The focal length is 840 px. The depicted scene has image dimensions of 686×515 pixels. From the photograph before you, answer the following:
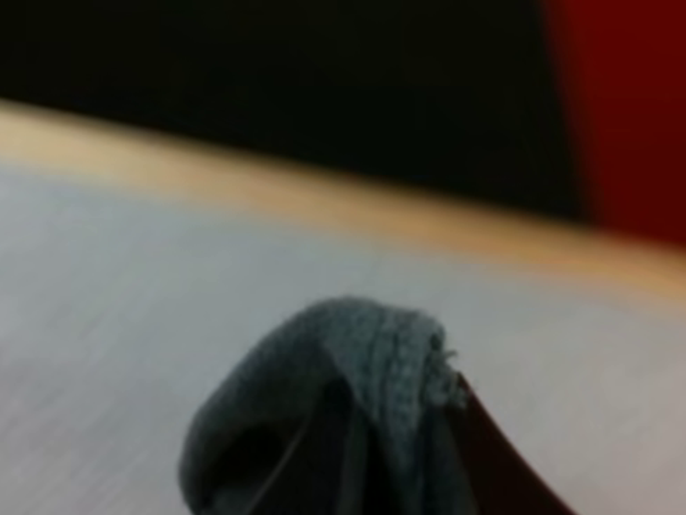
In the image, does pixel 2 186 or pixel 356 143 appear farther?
pixel 356 143

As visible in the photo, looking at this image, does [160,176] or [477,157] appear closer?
[160,176]

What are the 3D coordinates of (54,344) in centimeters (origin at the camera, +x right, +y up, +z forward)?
(-15.1, -4.6, 44.6)

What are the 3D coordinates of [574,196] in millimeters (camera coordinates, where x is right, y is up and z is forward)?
(201, 53, 736)

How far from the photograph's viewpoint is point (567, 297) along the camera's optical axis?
1.463 ft

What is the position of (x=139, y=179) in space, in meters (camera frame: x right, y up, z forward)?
(-0.126, 0.048, 0.524)

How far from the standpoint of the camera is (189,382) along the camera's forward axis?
0.426 metres

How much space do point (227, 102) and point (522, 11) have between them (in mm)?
250

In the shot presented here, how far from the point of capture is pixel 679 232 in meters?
0.718

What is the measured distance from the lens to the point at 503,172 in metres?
0.751

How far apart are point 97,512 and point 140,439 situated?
0.127 ft

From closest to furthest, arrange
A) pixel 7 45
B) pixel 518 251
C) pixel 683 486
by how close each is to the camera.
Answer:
pixel 683 486, pixel 518 251, pixel 7 45

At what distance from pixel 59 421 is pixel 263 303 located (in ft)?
0.384

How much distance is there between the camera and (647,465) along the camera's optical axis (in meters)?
0.386

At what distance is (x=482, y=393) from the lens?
16.25 inches

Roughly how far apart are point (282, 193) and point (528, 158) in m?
0.303

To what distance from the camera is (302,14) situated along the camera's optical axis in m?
0.712

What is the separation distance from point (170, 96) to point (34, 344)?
281 mm

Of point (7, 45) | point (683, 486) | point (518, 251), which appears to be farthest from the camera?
point (7, 45)

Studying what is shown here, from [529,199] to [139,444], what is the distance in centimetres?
45.7

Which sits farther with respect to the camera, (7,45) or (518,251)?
(7,45)

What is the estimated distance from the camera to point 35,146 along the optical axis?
21.79 inches

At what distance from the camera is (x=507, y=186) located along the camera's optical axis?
75.7 cm
